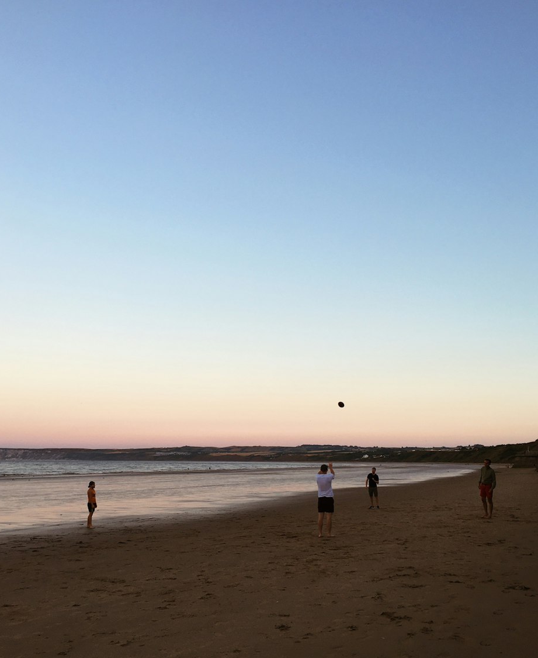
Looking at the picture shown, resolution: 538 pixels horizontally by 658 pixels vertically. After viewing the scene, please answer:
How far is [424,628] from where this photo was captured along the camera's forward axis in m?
8.08

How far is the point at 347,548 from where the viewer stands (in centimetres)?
1497

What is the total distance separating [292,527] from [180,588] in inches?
368

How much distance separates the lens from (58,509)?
2952 centimetres

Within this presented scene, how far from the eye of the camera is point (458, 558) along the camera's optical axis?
1296cm

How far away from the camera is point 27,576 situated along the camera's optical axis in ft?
41.2

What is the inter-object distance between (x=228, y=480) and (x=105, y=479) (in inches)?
601

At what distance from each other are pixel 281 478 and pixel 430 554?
55.7 m

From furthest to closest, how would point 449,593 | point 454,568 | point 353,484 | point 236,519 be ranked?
point 353,484, point 236,519, point 454,568, point 449,593

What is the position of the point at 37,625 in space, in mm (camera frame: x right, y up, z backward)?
(-3540, -4525, -8925)

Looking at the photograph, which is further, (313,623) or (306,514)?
(306,514)

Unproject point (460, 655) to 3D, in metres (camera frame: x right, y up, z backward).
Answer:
(2.29, -3.90, -7.07)

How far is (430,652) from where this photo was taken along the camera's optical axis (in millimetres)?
7204

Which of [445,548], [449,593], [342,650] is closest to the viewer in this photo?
[342,650]

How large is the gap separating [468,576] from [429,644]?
13.2 ft

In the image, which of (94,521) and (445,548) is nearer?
(445,548)

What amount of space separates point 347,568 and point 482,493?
33.8 feet

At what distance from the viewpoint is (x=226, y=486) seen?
50.1 metres

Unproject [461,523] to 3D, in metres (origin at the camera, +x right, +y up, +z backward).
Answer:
(6.33, -6.43, -19.46)

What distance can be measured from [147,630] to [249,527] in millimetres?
12259

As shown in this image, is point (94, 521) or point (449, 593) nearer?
point (449, 593)

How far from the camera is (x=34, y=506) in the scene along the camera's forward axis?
3091 cm

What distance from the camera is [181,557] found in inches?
571
